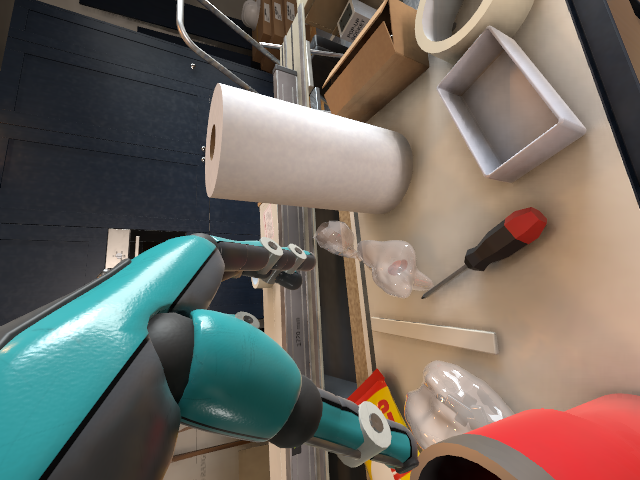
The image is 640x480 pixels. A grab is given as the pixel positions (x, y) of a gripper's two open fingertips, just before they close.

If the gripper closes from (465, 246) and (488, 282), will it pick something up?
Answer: Yes

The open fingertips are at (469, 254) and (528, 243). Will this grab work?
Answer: No

